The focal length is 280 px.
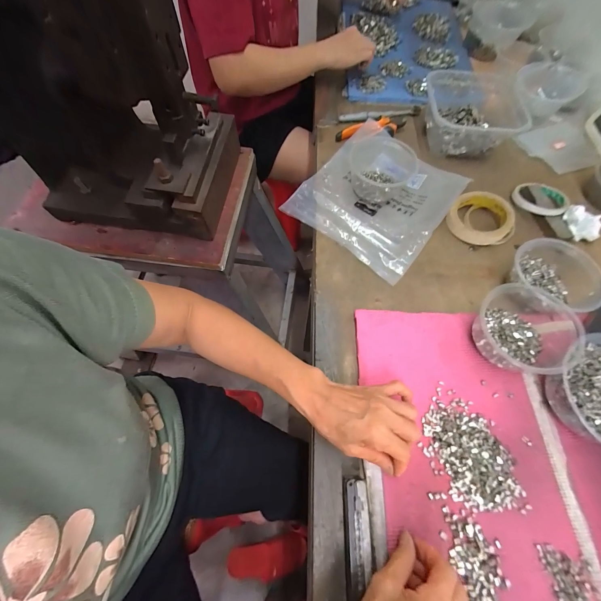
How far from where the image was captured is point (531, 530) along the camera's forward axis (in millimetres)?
302

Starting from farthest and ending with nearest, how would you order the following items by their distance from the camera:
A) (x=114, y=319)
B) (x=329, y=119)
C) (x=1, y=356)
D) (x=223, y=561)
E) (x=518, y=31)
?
(x=223, y=561), (x=518, y=31), (x=329, y=119), (x=114, y=319), (x=1, y=356)

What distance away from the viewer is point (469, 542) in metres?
0.295

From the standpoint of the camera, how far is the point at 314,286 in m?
0.436

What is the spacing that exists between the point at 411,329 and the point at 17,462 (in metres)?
0.406

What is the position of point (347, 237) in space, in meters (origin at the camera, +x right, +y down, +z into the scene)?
(0.079, -0.107, 0.468)

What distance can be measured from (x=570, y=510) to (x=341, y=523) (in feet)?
0.843

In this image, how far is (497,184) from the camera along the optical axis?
1.859ft

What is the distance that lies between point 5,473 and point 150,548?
0.282 meters

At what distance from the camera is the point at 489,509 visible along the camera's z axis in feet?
1.010

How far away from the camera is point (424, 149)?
1.832ft

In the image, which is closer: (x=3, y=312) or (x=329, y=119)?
(x=3, y=312)

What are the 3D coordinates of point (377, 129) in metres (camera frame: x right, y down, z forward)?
(0.152, -0.336, 0.545)

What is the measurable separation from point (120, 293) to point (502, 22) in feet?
3.425

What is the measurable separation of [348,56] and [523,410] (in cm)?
69.5

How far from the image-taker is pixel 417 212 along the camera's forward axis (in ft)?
1.591

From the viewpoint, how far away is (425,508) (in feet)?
1.011

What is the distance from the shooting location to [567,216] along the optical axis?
18.38 inches

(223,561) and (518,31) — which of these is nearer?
(518,31)

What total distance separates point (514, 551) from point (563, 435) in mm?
148

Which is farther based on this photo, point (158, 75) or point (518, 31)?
point (518, 31)

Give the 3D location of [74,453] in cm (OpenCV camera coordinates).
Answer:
(-17.2, 11.6, 21.1)

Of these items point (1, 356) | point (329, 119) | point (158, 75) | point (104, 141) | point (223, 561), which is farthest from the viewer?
point (223, 561)
